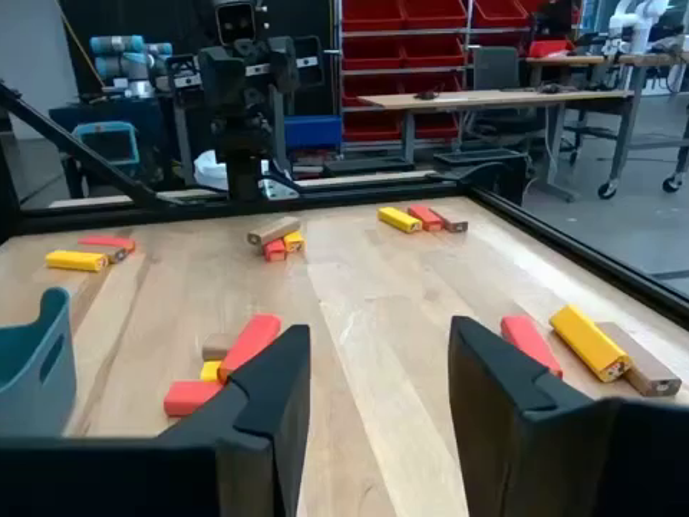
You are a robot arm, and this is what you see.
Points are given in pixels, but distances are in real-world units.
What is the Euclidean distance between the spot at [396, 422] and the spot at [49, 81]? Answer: 218.0 inches.
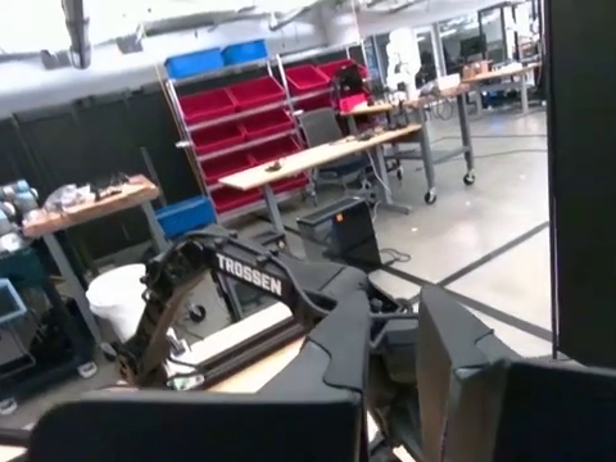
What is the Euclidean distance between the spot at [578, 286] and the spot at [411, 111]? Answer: 103.9 inches.
